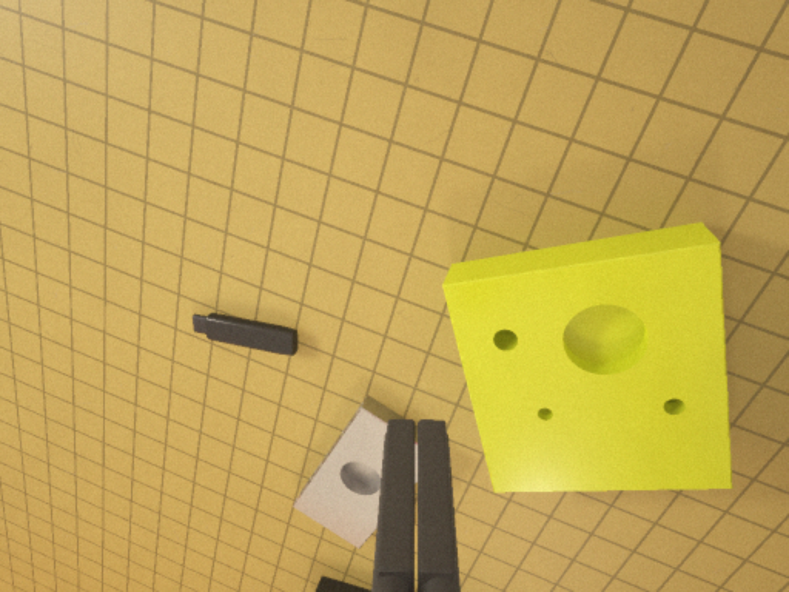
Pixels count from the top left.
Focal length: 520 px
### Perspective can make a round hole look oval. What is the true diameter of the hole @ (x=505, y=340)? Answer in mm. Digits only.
8

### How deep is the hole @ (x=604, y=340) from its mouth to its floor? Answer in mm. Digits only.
6

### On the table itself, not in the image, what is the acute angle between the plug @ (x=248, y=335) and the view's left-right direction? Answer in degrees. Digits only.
4

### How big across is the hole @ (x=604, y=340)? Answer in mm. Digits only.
24

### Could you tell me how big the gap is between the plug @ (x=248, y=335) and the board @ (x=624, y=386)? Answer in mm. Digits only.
66

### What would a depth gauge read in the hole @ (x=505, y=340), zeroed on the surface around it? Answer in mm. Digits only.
11

